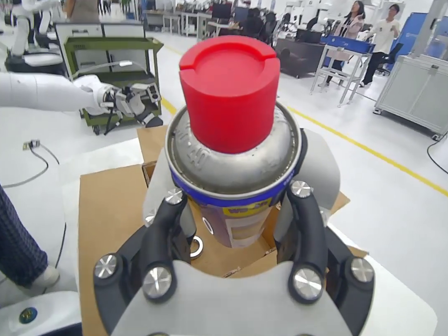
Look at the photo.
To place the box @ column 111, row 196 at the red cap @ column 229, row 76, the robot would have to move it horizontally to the right in the image.
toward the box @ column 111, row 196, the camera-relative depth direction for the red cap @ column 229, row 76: farther
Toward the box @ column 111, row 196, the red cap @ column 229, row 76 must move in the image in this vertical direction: down.
